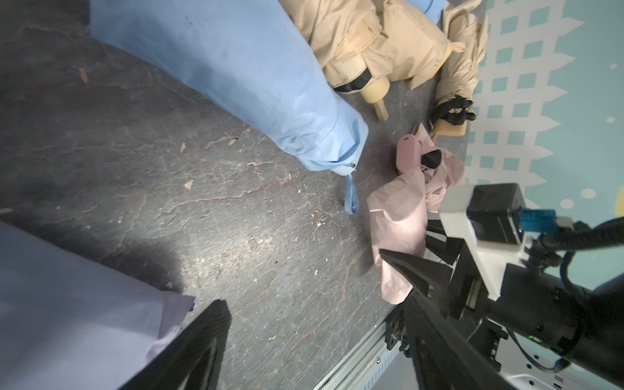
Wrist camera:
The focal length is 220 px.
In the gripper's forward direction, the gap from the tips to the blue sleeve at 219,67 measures 6.7 cm.
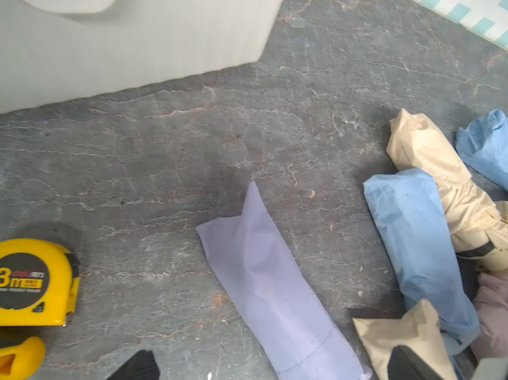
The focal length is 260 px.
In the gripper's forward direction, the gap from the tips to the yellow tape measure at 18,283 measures 6.8 cm.
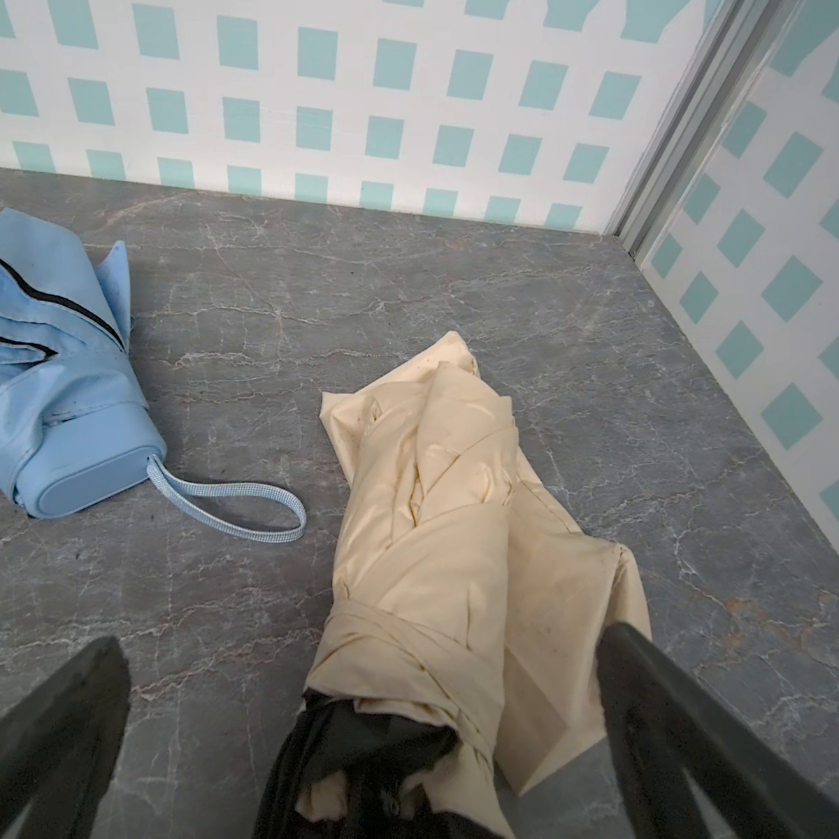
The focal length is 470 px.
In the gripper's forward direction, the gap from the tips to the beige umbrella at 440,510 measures 6.5 cm.
